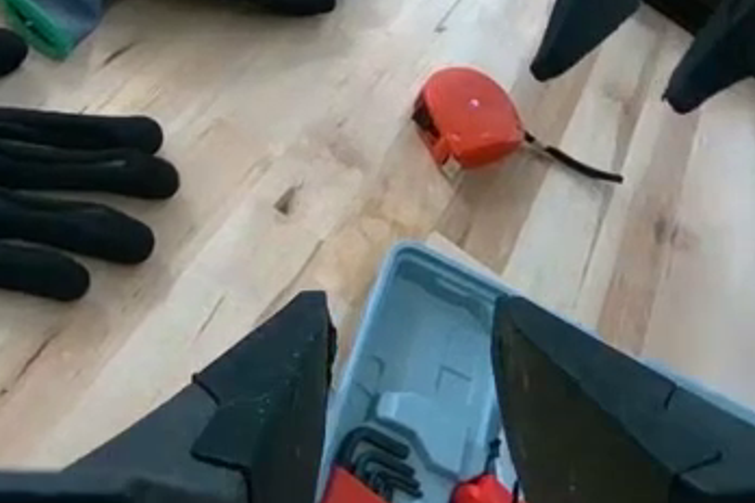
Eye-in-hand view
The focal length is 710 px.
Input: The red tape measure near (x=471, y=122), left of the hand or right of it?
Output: right
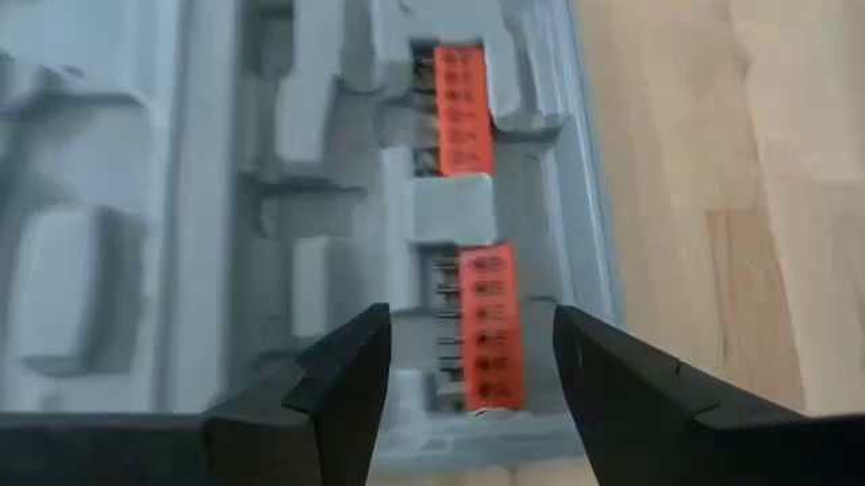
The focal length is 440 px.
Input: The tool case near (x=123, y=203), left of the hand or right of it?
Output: left
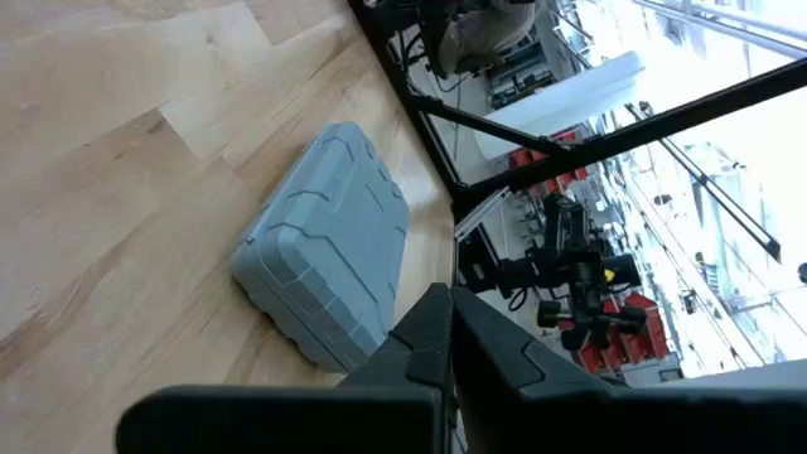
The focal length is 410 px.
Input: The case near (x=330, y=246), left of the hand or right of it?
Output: left
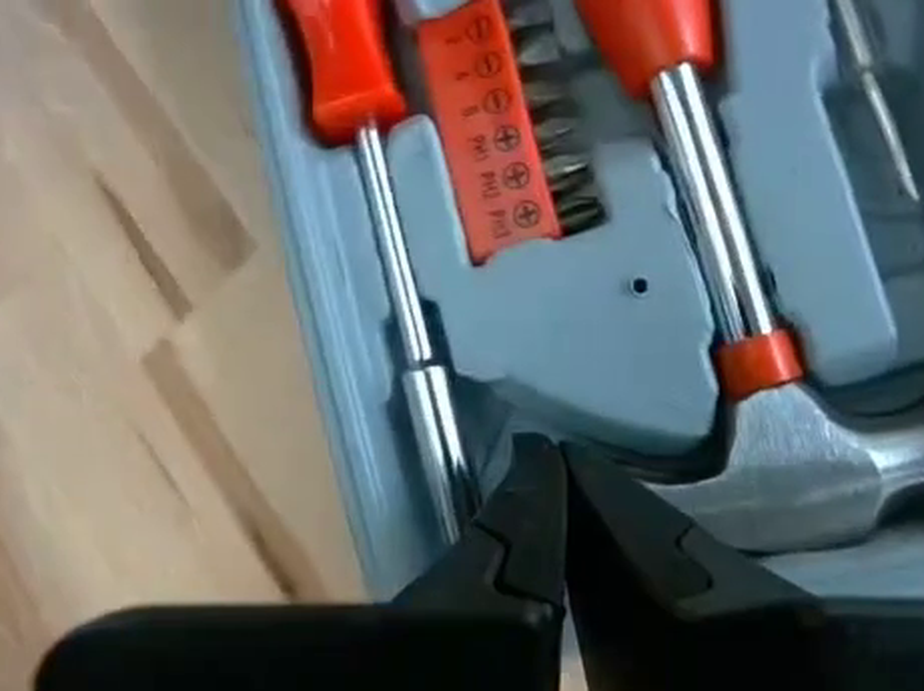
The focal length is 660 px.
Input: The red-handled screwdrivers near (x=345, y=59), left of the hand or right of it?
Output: left
